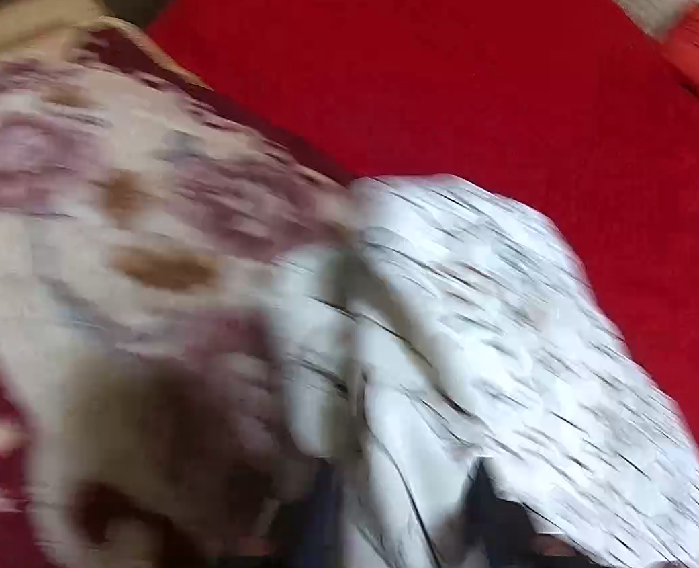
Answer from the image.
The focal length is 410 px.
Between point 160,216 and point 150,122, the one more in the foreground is point 160,216.
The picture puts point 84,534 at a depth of 4.3 inches.
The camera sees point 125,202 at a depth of 9.3 inches.
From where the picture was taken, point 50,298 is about 6.4 inches away.
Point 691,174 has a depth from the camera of 18.5 inches.
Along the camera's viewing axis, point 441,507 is 4.2 inches out.
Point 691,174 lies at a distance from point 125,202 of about 28.5 inches.
